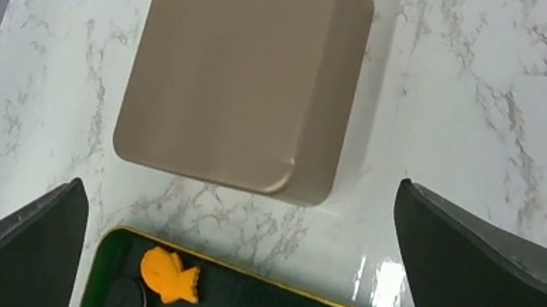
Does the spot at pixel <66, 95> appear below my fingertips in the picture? No.
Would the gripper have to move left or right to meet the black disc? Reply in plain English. That's left.
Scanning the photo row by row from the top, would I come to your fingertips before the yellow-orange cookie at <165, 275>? Yes.
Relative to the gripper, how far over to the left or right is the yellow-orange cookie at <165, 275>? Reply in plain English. Probably 6.5 centimeters to the left.
